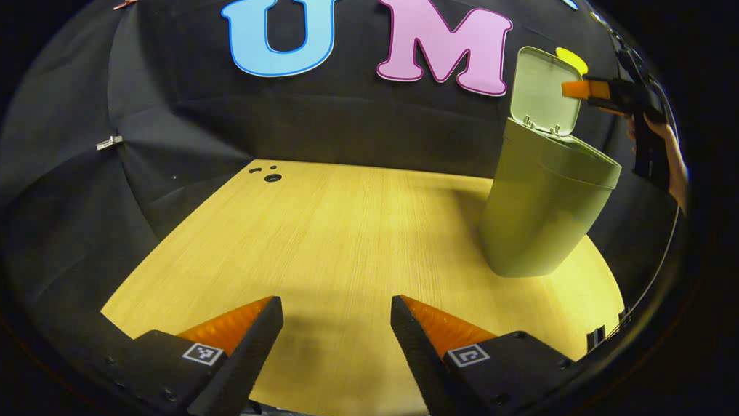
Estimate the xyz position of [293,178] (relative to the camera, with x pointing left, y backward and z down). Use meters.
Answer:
(0.228, -0.665, -0.100)

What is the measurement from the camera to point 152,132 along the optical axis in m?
0.465

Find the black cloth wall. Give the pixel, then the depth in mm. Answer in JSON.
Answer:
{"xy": [311, 118], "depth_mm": 600}

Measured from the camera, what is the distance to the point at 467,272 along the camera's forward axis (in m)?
0.405

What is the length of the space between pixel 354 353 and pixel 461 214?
1.455 feet

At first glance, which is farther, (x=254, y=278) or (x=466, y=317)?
(x=254, y=278)

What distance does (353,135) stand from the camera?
642 millimetres

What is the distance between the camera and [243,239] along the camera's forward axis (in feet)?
1.405

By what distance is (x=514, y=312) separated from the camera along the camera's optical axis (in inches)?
12.43

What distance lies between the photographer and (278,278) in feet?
1.187

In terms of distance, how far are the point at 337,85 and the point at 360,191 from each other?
0.332m

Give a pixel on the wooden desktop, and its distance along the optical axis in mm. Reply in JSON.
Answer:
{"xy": [340, 242], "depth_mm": 456}

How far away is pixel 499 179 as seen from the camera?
1.372 ft

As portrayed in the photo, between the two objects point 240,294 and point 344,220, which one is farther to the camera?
point 344,220

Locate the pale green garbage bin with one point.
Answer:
(542, 213)

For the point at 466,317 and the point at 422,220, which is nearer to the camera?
the point at 466,317

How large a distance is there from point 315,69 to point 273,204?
412 millimetres

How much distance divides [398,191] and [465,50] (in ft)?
1.586

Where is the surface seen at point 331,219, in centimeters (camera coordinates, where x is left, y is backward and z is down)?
(8.5, -51.8, 2.9)

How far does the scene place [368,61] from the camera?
0.473m
